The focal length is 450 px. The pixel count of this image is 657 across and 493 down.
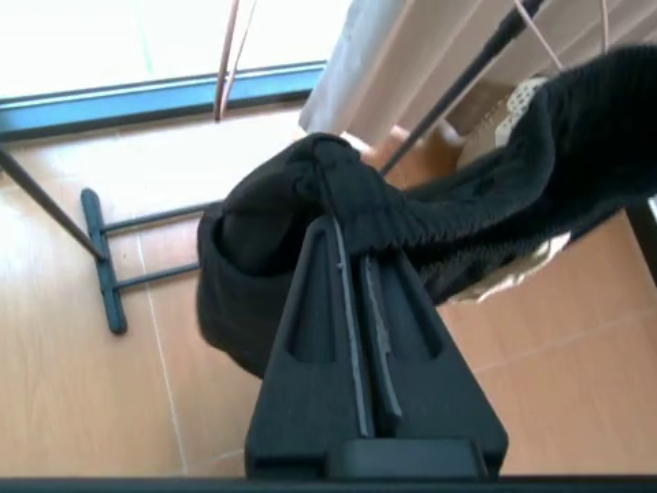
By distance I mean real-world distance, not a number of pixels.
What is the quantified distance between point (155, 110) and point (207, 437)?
91.8 centimetres

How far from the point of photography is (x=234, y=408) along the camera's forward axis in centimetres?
117.5

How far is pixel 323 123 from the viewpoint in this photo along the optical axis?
1216mm

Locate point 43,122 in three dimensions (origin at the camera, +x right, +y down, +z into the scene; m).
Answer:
(-0.777, -0.338, 1.185)

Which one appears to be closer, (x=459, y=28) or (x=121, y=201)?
(x=459, y=28)

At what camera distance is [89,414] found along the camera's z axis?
108.5cm

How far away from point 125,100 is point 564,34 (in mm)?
1185

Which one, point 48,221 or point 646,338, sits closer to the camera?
point 48,221

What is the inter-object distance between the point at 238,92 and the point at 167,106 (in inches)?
8.50

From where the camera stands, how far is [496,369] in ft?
4.554

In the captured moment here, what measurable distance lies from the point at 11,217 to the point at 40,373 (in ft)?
1.374

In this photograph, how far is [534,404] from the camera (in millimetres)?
1388

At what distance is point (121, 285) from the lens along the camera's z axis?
1.153 m

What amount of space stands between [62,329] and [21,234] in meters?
0.277

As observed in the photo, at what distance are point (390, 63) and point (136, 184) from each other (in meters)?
0.764

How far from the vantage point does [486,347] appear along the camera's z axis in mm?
1400

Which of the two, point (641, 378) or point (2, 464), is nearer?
point (2, 464)

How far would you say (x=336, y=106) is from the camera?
110.6 centimetres

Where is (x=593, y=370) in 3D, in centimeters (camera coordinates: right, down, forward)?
(86.4, 40.5, 147.3)

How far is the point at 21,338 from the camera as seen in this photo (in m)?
1.087

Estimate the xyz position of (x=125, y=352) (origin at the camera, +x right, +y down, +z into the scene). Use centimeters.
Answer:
(-52.8, 27.6, 114.1)
